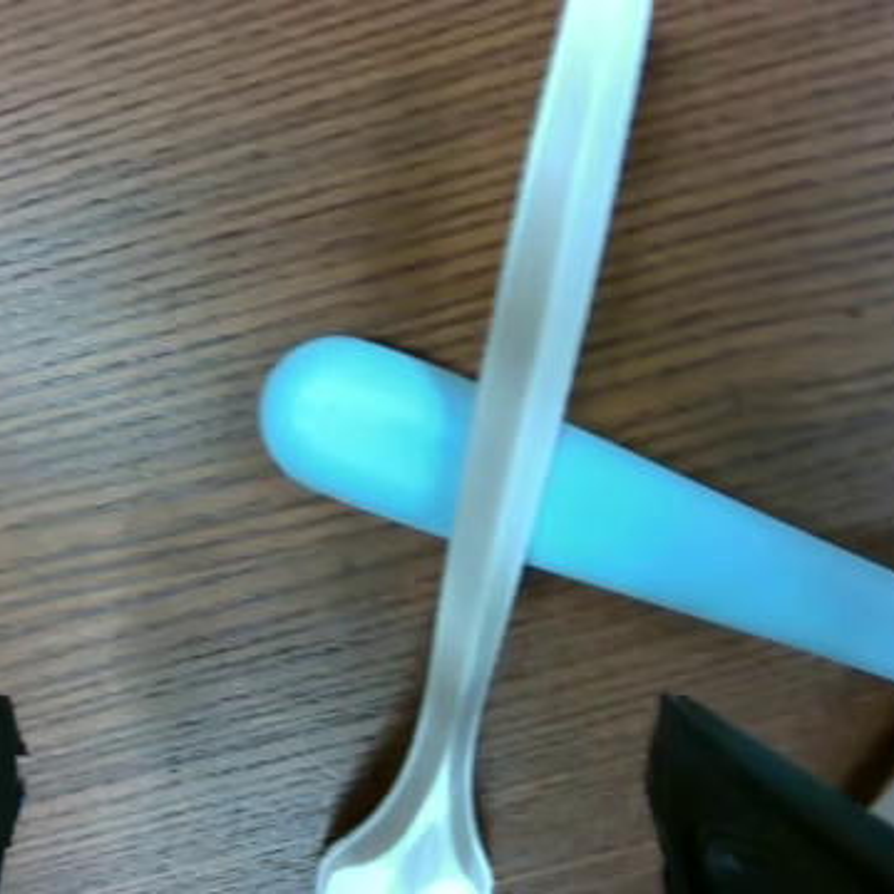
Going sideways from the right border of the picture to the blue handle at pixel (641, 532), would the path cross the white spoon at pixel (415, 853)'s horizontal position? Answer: no
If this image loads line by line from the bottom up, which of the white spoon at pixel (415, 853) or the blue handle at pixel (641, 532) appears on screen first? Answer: the white spoon
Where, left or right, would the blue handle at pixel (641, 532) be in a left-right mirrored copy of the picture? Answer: left
